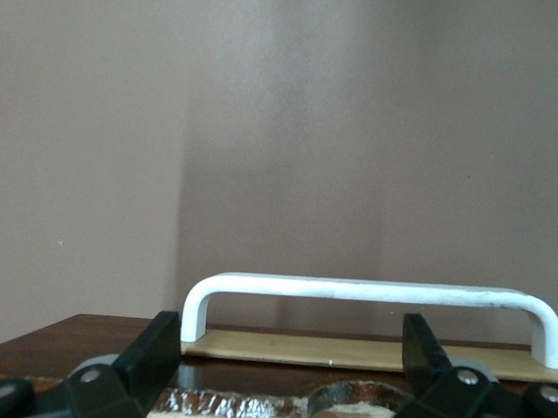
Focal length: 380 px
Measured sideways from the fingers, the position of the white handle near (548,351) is 121 millimetres right.
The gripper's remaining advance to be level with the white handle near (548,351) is 13 millimetres.
